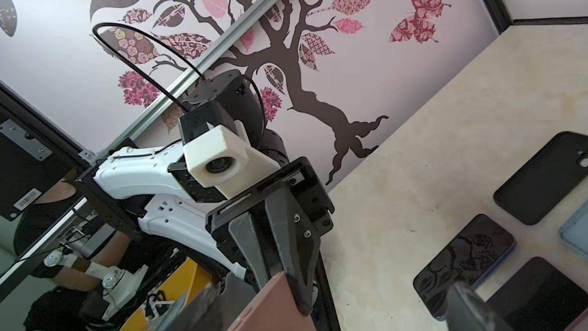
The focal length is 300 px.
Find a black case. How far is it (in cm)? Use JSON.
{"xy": [550, 174], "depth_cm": 43.0}
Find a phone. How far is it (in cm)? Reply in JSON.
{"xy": [475, 251], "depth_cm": 41.8}
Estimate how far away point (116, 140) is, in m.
0.690
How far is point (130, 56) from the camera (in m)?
0.683
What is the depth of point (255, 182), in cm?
25.9
